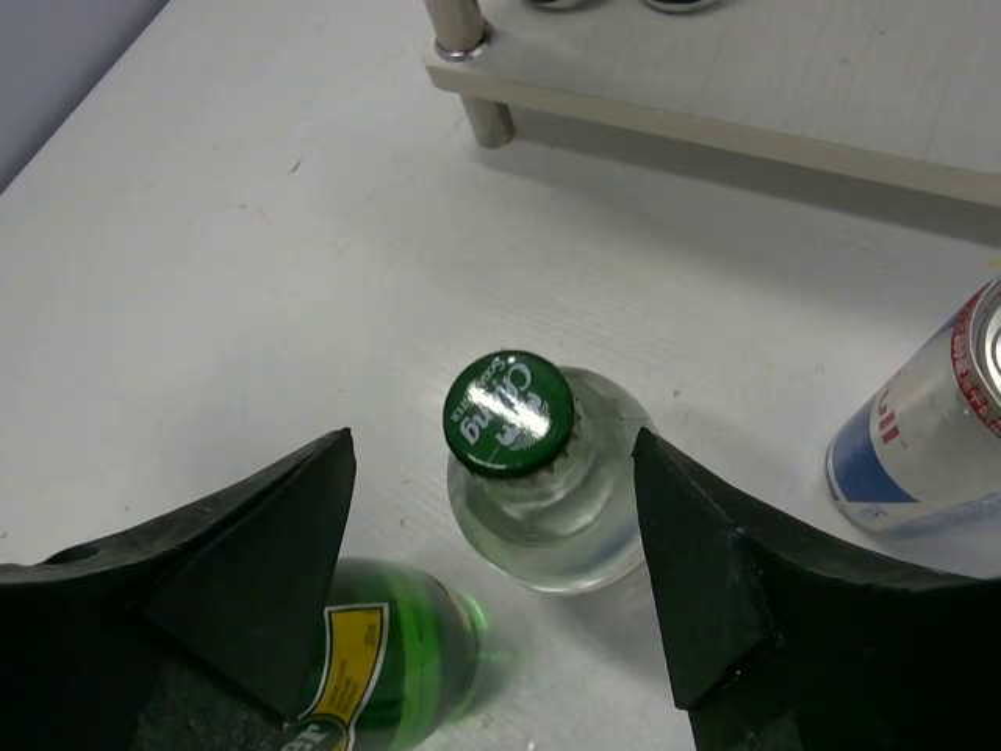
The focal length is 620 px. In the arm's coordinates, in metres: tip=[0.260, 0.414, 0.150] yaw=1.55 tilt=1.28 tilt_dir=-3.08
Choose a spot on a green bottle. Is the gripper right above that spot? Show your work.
Green bottle: pixel (374, 675)
Spot straight below the gripper: (580, 528)
Gap right in the picture ≈ -0.043 m
Gap up in the picture ≈ -0.054 m
Picture right, in the arm's axes = (cos(yaw), sin(yaw)) = (cos(1.55), sin(1.55)) = (0.021, 1.000)
Picture up, in the arm's axes = (-sin(yaw), cos(yaw)) = (-1.000, 0.021)
Move = gap right × picture right + gap up × picture up = -0.043 × (0.021, 1.000) + (-0.054) × (-1.000, 0.021) = (0.053, -0.044) m
New position = tip + move = (0.260, 0.414) + (0.053, -0.044) = (0.313, 0.370) m
Length of the move = √(0.053² + (-0.044)²) = 0.069 m
Lined up (within 0.02 m)? 0.069 ≥ 0.02, so no
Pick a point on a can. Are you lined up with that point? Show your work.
Can: pixel (939, 423)
Spot straight below the gripper: (580, 528)
Gap right in the picture ≈ 0.109 m
Gap up in the picture ≈ 0.007 m
Picture right, in the arm's axes = (cos(yaw), sin(yaw)) = (cos(1.55), sin(1.55)) = (0.021, 1.000)
Picture up, in the arm's axes = (-sin(yaw), cos(yaw)) = (-1.000, 0.021)
Move = gap right × picture right + gap up × picture up = 0.109 × (0.021, 1.000) + 0.007 × (-1.000, 0.021) = (-0.005, 0.109) m
New position = tip + move = (0.260, 0.414) + (-0.005, 0.109) = (0.255, 0.523) m
Length of the move = √((-0.005)² + 0.109²) = 0.109 m
Lined up (within 0.02 m)? 0.109 ≥ 0.02, so no
